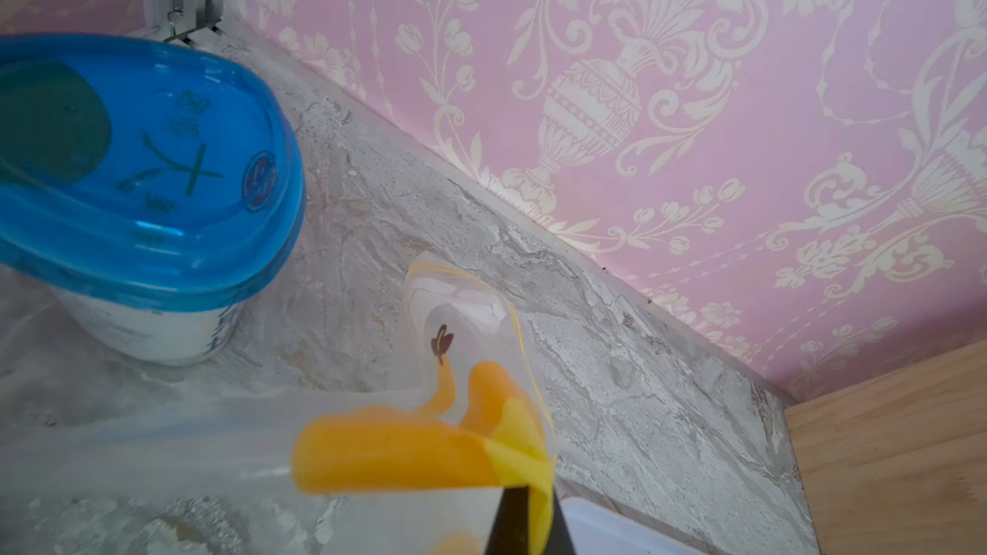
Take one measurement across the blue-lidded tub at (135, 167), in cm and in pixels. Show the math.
Actual size ≈ 12.0 cm
Opposite edges: (141, 40), (141, 359)
Apparent size = 359 − 40 = 319 px
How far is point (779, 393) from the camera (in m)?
0.509
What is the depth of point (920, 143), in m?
0.316
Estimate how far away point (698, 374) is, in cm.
43.0
